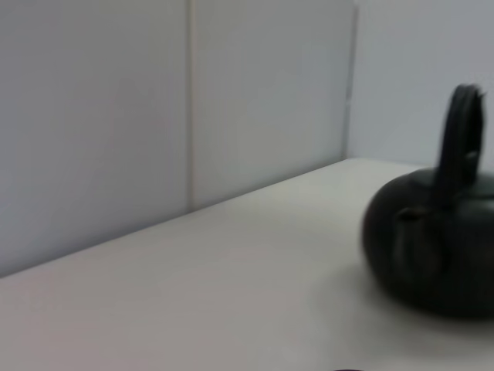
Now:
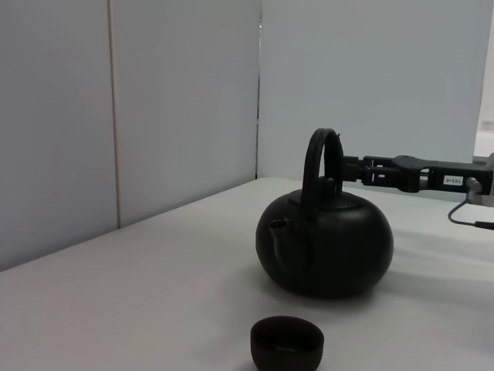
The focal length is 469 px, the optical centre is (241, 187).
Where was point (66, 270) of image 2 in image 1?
[129, 259]
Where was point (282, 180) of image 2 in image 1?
[376, 161]
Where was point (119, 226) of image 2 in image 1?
[190, 210]
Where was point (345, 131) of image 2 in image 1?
hidden
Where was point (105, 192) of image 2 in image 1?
[176, 169]
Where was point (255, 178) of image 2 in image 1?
[343, 158]
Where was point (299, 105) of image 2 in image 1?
[402, 72]
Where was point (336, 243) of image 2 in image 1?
[486, 245]
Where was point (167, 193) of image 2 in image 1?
[246, 173]
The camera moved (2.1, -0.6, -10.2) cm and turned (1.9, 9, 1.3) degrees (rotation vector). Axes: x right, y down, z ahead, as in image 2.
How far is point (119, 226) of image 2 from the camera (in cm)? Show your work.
In image 1: (190, 210)
Lens distortion: small
Corrected for the turn = (190, 210) rotated by (-1.9, -9, -1.3) degrees = (114, 229)
Disparity in x = 114 - 119 = -5 px, too small to triangulate
Depth ≈ 64.0 cm
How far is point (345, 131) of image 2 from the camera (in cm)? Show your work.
In image 1: hidden, so can't triangulate
Depth ≈ 88.4 cm
